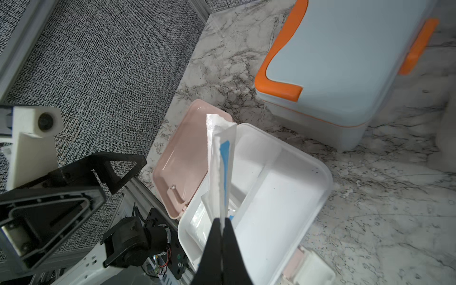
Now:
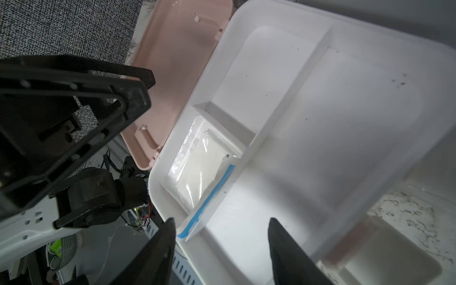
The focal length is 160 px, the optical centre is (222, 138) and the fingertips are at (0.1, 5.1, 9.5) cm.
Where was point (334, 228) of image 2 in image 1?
[288, 256]
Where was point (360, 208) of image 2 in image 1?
[298, 243]
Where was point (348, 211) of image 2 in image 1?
[295, 245]
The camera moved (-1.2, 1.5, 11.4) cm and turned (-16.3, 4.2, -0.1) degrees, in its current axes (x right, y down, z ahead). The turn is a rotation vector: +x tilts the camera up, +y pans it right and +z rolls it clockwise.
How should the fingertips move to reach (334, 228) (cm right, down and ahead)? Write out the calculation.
In image 1: (288, 256)
Lens distortion: small
With the camera's turn undone = (288, 256) rotated by (16.3, -4.2, 0.1) degrees = (266, 195)
Shift in x = 266 - 334 = -68 px
Pixels from centre = 266 - 222 = 44 px
Depth = (focal length * move right - pixels from centre * move ahead) / shift = (160 * (-1.2) - 44 * 11.4) / (-68) = (-192 - 501.6) / (-68) = -693.6 / (-68) = 10.2 cm
Right of the camera ≈ 7.2 cm
Down from the camera ≈ 5.4 cm
From the fingertips = (right, down, depth) - fingertips = (7.2, 5.4, 10.2) - (0.1, 5.1, 9.5) = (7.1, 0.3, 0.7) cm
If I closed now, would that point be between the fingertips? no
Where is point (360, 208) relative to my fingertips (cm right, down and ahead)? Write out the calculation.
In image 1: (298, 243)
Lens distortion: small
With the camera's turn undone = (298, 243) rotated by (16.3, -4.2, 0.1) degrees = (276, 185)
Shift in x = 276 - 360 = -84 px
Pixels from centre = 276 - 222 = 54 px
Depth = (focal length * move right - pixels from centre * move ahead) / shift = (160 * (-1.2) - 54 * 11.4) / (-84) = (-192 - 615.6) / (-84) = -807.6 / (-84) = 9.6 cm
Right of the camera ≈ 8.4 cm
Down from the camera ≈ 4.0 cm
From the fingertips = (right, down, depth) - fingertips = (8.4, 4.0, 9.6) - (0.1, 5.1, 9.5) = (8.3, -1.1, 0.1) cm
If I closed now, would that point be between the fingertips? no
